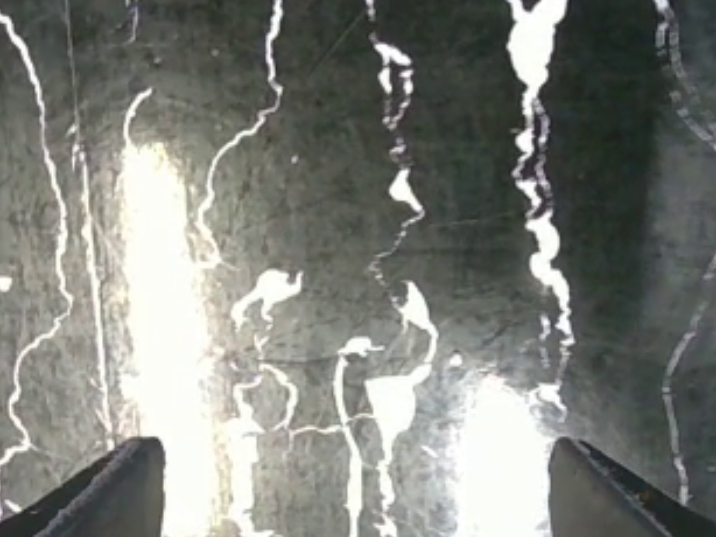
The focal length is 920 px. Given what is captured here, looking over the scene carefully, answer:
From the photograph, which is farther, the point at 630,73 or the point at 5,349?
the point at 5,349

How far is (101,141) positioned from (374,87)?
7.8cm

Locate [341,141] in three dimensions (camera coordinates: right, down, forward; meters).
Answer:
(-0.004, -0.034, 0.252)

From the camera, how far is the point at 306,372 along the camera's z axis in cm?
26.8

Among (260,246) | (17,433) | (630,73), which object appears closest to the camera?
(630,73)

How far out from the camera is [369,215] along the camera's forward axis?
0.837ft

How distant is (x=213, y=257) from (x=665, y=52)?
134 mm

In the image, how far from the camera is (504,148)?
247 millimetres

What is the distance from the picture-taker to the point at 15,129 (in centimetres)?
26.3

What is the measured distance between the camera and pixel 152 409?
10.91 inches

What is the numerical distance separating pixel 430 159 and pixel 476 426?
0.08 meters

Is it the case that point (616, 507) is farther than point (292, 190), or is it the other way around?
point (292, 190)

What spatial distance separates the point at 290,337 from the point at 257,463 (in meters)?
0.04

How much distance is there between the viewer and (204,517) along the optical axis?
28.4 centimetres

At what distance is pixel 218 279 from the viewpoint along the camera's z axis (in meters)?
0.27

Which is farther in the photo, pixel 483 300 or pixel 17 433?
pixel 17 433

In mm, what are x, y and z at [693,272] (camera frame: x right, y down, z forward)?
(91, 1, 247)

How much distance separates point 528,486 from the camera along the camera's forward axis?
0.876 ft

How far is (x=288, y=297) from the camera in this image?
263 millimetres

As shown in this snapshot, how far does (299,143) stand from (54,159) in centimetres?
7.1

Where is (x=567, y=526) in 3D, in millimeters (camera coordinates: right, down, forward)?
(31, 38, 133)

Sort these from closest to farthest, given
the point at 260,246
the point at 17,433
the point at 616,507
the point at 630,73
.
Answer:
1. the point at 616,507
2. the point at 630,73
3. the point at 260,246
4. the point at 17,433
